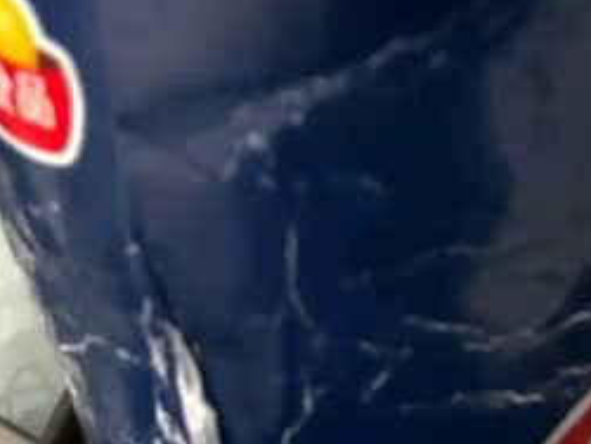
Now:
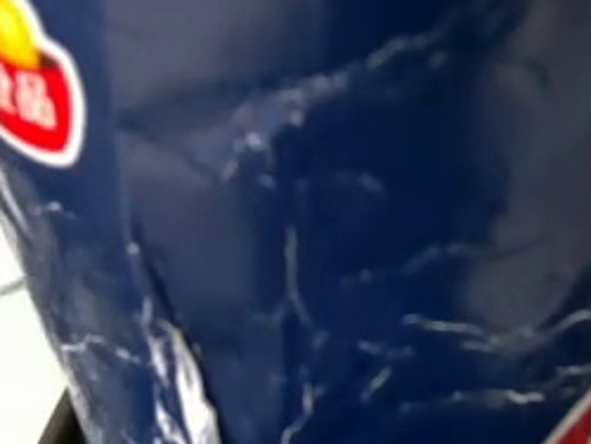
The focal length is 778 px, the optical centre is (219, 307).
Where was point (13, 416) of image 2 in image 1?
out of view
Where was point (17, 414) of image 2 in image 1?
out of view
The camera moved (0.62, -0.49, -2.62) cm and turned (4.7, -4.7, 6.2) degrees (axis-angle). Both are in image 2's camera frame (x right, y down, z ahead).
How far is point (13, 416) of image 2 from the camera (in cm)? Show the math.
Same point in image 1: out of view, so can't triangulate
Estimated depth ≈ 120.4 cm
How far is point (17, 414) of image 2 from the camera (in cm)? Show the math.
Same point in image 1: out of view, so can't triangulate
Estimated depth ≈ 120.5 cm
